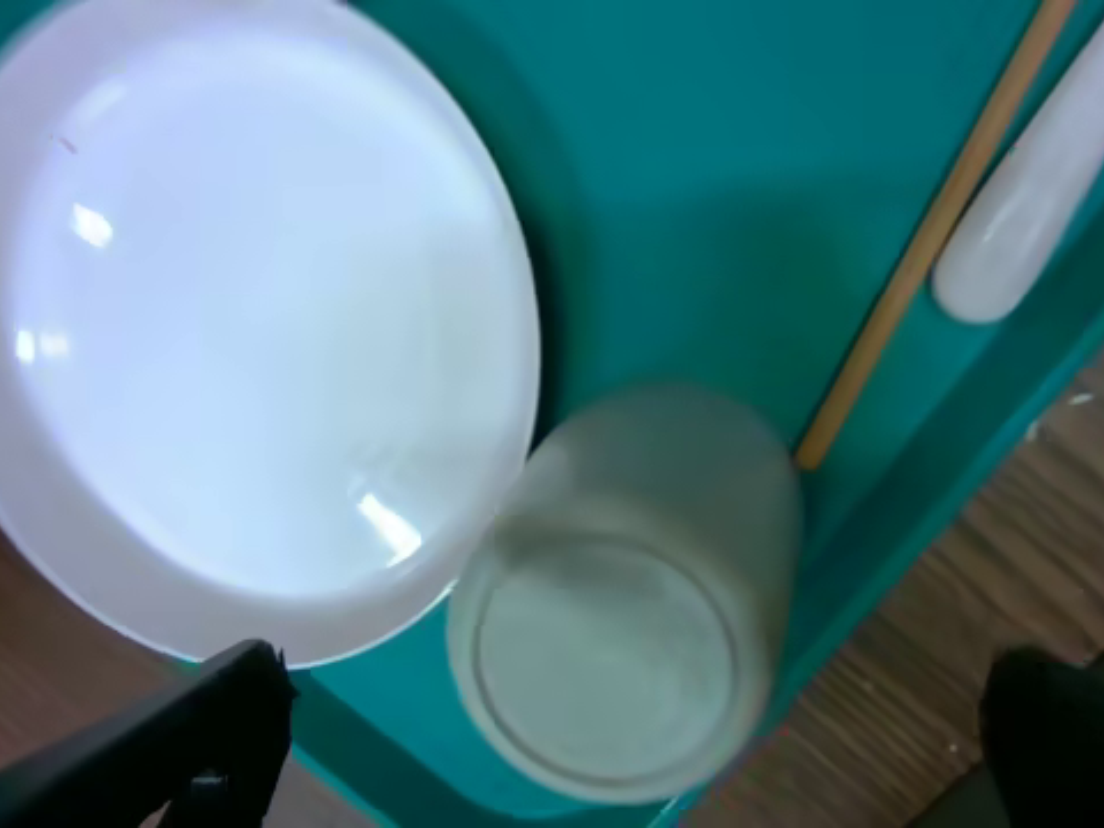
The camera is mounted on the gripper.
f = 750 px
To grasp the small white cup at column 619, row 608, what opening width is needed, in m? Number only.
0.054
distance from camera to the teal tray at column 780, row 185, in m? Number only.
0.190
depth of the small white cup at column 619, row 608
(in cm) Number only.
12.1
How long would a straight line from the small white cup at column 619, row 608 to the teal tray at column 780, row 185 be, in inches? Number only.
4.7
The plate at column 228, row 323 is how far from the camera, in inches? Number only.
8.7
